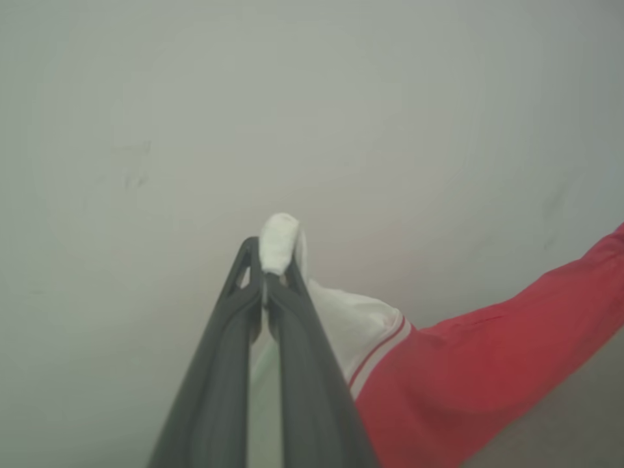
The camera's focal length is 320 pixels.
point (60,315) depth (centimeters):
29.8
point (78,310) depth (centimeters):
30.3
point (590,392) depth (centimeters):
37.8
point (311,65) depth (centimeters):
32.9
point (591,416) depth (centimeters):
34.4
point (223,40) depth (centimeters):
28.7
